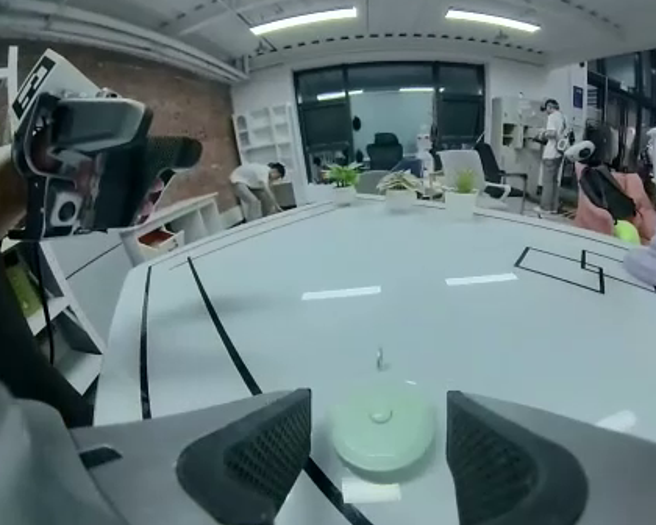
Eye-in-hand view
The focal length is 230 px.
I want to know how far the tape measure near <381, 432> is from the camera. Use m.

approx. 0.08 m

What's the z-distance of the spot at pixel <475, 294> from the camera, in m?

approx. 0.18 m

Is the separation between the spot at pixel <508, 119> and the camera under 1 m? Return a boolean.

false

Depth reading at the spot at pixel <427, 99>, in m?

approx. 3.58 m

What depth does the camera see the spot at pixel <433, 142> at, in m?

approx. 3.39 m

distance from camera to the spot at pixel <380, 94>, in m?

approx. 3.70 m

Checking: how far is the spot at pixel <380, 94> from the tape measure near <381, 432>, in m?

approx. 4.84 m

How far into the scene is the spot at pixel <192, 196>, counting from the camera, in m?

approx. 3.10 m

